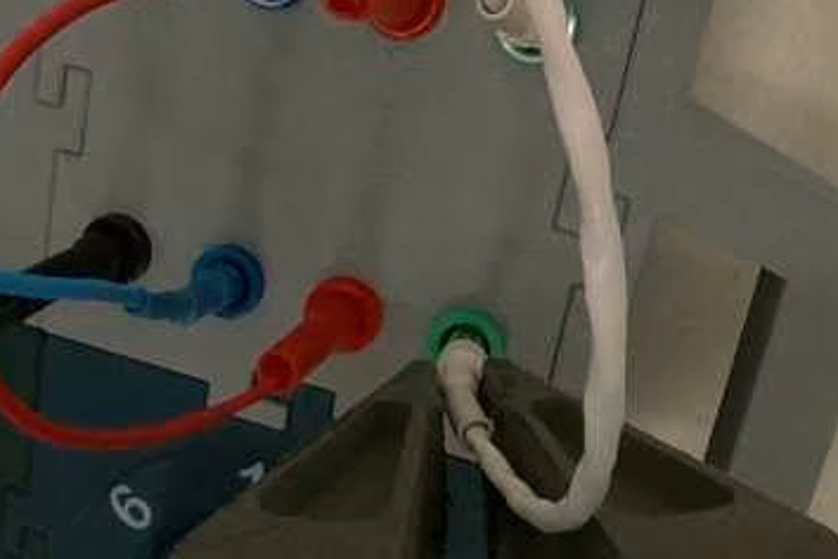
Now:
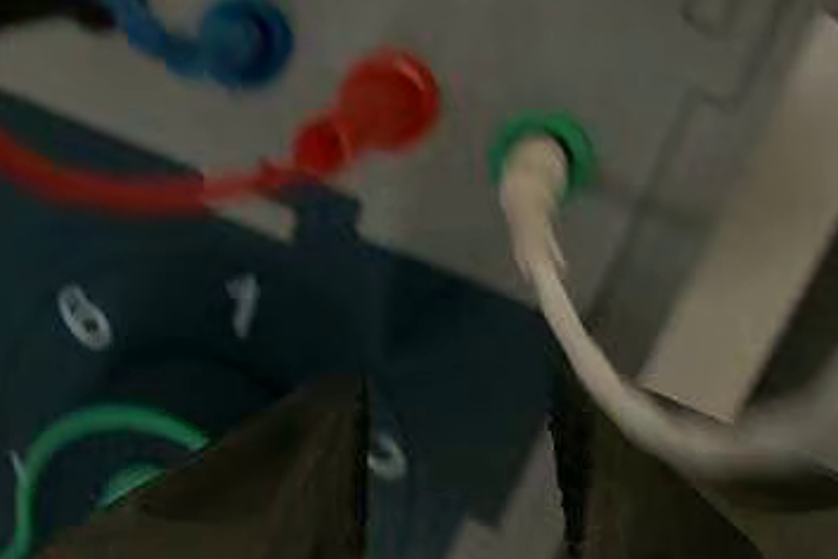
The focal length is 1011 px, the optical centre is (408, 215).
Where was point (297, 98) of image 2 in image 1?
[275, 318]
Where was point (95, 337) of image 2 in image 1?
[142, 522]
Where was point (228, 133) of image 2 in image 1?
[228, 352]
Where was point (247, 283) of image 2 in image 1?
[256, 466]
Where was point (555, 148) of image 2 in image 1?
[474, 336]
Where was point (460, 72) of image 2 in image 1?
[394, 285]
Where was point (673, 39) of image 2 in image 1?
[550, 244]
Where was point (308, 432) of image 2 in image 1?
on the gripper
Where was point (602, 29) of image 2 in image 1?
[495, 242]
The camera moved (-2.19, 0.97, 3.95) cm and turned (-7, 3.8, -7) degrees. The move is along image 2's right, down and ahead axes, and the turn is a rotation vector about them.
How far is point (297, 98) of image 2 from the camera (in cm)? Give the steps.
In image 1: (275, 318)
Lens distortion: small
With the camera's turn undone = (275, 318) rotated by (7, -3.8, 7) degrees = (203, 174)
Parallax in x = 203 - 297 = -94 px
Pixels from centre = 203 - 408 = -205 px
Depth = (focal length * move right - pixels from centre * move ahead) / parallax = (1011 * (-2.19) - (-205) * 3.95) / (-94) = (-2214.09 - (-809.75)) / (-94) = -1404.34 / (-94) = 14.9 cm
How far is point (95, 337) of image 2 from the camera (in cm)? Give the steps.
In image 1: (142, 522)
Lens distortion: small
With the camera's turn undone = (142, 522) rotated by (7, -3.8, 7) degrees = (49, 358)
Parallax in x = 49 - 95 = -46 px
Pixels from centre = 49 - 408 = -359 px
Depth = (focal length * move right - pixels from centre * move ahead) / parallax = (1011 * (-2.19) - (-359) * 3.95) / (-46) = (-2214.09 - (-1418.05)) / (-46) = -796.04 / (-46) = 17.3 cm
